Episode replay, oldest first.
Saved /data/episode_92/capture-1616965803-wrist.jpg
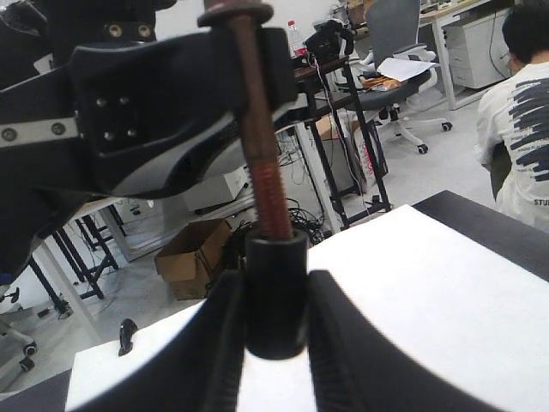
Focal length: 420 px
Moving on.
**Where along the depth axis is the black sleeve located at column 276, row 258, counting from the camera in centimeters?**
11.0 centimeters

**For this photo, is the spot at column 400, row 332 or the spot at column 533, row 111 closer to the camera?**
the spot at column 400, row 332

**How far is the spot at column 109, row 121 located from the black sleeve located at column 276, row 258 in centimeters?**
7.9 centimeters

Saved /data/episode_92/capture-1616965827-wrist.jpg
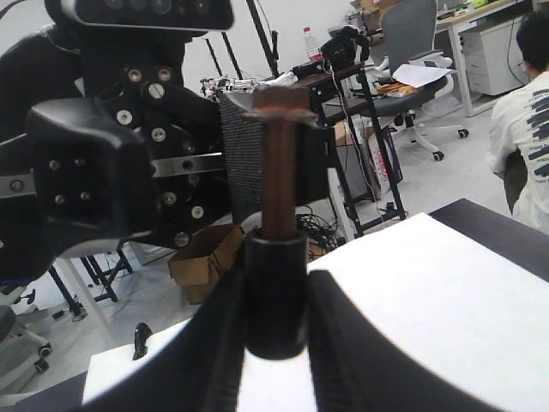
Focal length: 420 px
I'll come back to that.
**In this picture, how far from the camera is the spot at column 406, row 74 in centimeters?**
288.8 centimeters

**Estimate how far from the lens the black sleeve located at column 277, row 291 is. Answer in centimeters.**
11.0 centimeters

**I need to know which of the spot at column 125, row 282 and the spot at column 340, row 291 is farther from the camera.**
the spot at column 125, row 282

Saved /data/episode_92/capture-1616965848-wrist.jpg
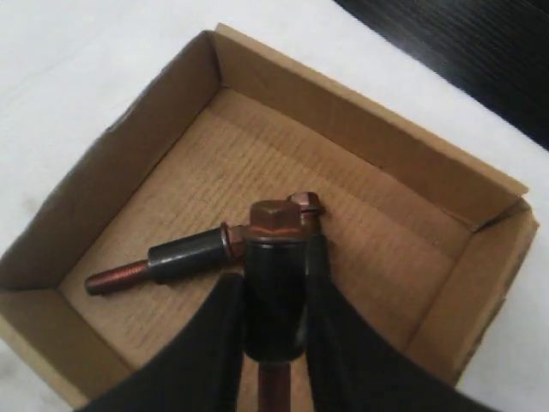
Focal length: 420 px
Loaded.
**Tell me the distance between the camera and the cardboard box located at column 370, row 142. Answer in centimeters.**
19.4 centimeters

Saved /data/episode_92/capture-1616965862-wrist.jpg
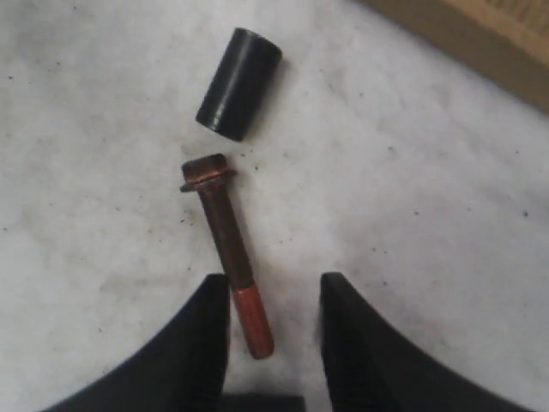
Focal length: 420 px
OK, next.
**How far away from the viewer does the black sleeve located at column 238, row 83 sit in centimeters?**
13.7 centimeters

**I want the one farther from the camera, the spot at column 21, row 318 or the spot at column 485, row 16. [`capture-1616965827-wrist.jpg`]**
the spot at column 485, row 16

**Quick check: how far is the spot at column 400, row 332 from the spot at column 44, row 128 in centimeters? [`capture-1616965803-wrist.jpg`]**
44.1 centimeters

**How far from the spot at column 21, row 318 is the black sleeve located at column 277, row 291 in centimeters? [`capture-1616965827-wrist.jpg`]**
292.3 centimeters

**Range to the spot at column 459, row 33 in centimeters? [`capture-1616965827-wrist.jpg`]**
331.3 centimeters

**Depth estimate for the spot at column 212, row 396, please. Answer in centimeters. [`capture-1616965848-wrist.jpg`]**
6.3 centimeters

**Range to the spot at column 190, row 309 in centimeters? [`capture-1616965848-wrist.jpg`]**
19.5 centimeters

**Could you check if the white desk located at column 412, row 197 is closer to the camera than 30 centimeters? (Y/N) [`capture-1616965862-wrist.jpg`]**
Y

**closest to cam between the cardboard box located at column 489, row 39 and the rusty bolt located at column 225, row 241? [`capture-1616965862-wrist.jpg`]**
the cardboard box

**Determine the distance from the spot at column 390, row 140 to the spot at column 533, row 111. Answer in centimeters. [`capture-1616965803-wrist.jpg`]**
191.1 centimeters

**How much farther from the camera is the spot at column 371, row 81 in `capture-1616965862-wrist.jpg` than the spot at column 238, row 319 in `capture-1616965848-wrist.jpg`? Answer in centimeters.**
5.0 centimeters

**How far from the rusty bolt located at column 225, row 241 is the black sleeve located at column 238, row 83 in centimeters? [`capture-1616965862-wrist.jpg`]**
5.4 centimeters

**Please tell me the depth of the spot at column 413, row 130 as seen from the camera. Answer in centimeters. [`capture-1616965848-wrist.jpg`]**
17.3 centimeters

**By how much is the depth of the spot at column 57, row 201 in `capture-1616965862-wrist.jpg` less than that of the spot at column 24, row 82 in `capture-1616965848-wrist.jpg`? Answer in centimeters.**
8.6 centimeters

